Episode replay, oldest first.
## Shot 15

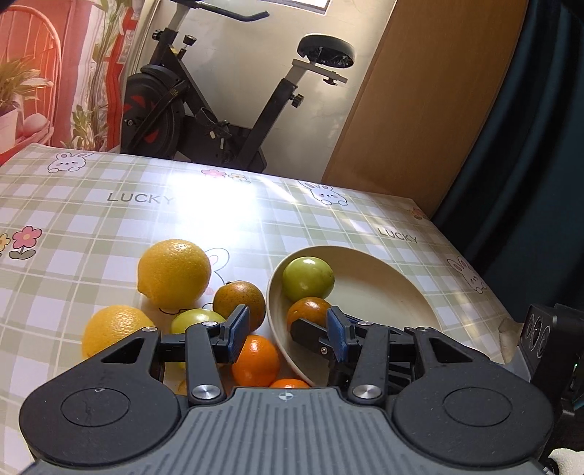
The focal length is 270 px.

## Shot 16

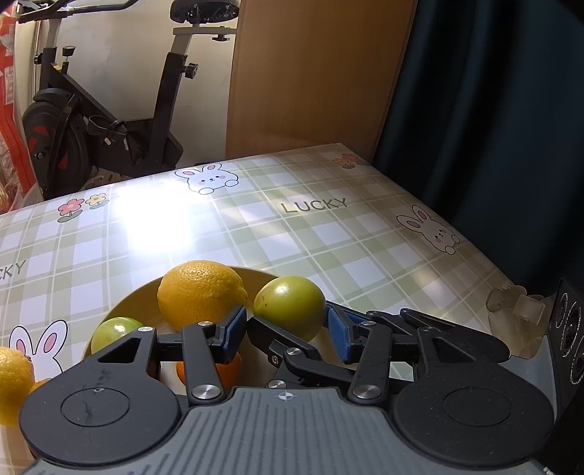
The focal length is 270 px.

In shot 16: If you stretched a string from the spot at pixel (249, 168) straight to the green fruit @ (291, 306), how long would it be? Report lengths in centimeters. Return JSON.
{"estimate_cm": 28.2}
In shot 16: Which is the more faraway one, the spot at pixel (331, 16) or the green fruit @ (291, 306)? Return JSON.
{"estimate": "spot at pixel (331, 16)"}
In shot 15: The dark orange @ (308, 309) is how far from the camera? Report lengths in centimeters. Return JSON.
{"estimate_cm": 20.4}
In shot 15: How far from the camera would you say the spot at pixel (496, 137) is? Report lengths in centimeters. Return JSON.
{"estimate_cm": 45.6}
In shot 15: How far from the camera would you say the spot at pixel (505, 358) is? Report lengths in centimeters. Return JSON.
{"estimate_cm": 27.0}
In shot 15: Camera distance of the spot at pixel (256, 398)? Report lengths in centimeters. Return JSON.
{"estimate_cm": 5.9}
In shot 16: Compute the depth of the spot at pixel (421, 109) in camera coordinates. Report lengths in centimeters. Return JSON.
{"estimate_cm": 41.4}
